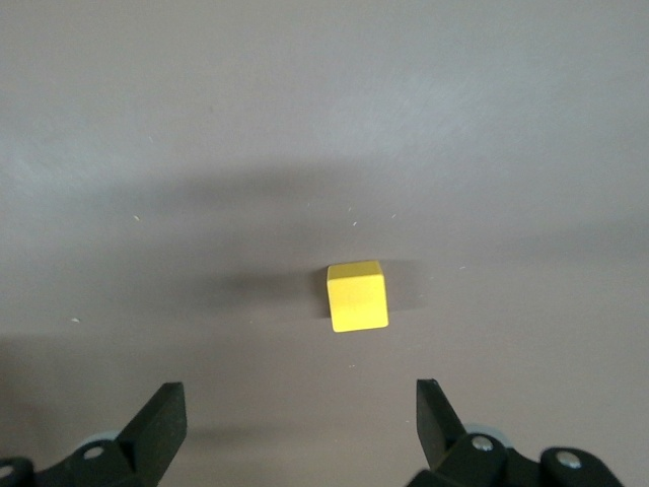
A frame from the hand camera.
To grasp the block near 357,296, the gripper must open about 5.4 cm.
The camera depth at the block near 357,296 is 35.6 cm.
